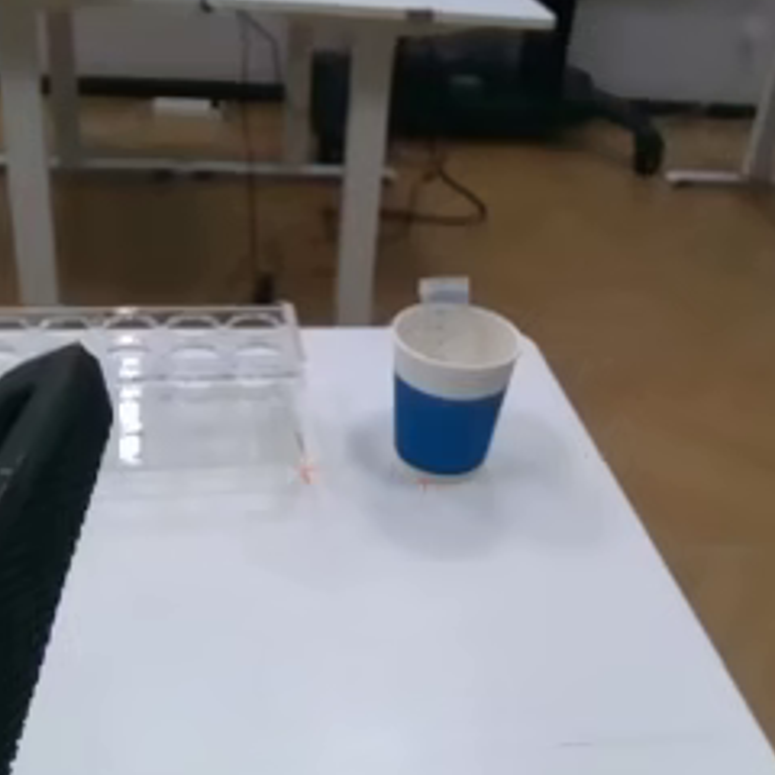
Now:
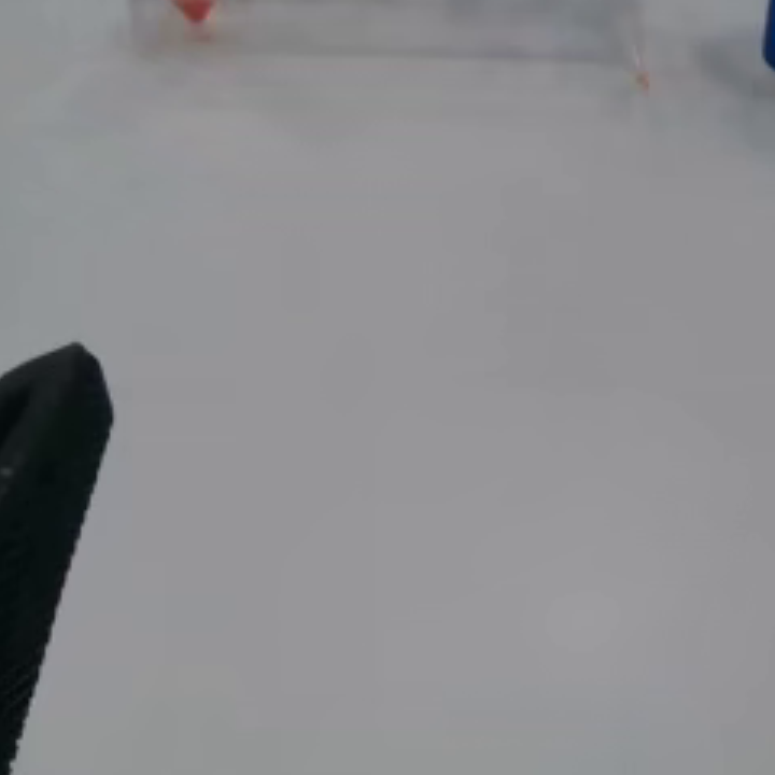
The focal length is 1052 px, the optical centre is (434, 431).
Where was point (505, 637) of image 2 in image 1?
out of view
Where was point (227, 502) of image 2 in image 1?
out of view
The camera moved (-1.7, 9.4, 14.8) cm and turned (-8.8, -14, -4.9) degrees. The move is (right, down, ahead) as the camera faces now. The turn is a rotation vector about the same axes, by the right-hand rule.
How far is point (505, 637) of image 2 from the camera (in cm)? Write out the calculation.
Match in image 1: out of view, so can't triangulate
Depth ≈ 26.8 cm
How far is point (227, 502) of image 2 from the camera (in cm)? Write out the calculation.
Match in image 1: out of view, so can't triangulate
Depth ≈ 29.8 cm
